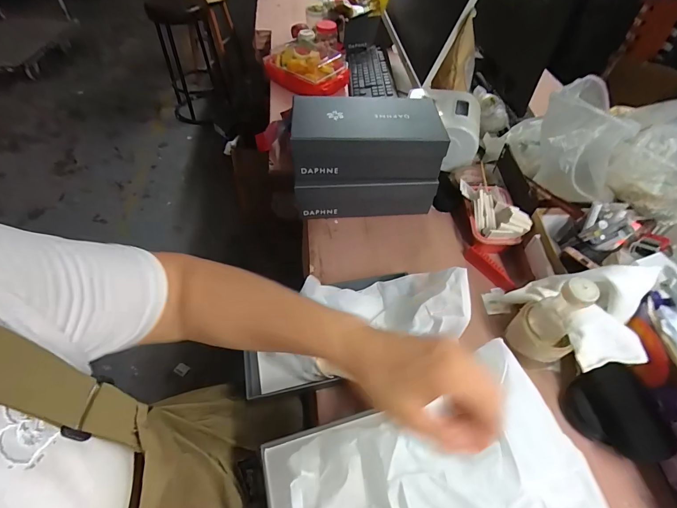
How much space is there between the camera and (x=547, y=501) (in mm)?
368

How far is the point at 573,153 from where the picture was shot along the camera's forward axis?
606 millimetres

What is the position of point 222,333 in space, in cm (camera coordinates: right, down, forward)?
(-11.2, 7.7, 34.5)

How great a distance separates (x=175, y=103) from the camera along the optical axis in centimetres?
210.1

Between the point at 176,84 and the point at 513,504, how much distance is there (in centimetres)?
229.3

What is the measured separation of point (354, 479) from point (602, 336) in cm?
40.1

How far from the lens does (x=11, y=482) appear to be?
18.6cm

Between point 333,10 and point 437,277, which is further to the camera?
point 333,10

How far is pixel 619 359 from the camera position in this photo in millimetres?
465

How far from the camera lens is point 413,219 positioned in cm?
76.5

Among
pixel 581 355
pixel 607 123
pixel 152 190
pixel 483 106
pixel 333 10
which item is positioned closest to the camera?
pixel 581 355

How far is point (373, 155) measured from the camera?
659 millimetres

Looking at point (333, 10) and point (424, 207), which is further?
point (333, 10)

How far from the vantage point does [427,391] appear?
0.239 meters

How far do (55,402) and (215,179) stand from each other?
1780 mm

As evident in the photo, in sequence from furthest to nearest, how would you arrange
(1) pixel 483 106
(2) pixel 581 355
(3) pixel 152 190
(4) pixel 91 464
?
(3) pixel 152 190
(1) pixel 483 106
(2) pixel 581 355
(4) pixel 91 464

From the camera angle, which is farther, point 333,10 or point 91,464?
point 333,10

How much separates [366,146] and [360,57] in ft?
2.658

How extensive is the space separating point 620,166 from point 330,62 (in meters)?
0.795

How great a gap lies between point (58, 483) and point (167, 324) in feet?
0.528

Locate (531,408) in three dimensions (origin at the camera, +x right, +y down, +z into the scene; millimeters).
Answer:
(222, 176, 389)

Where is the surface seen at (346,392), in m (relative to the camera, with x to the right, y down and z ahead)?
(0.013, 0.215, 0.540)

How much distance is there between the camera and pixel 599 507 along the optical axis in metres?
0.362
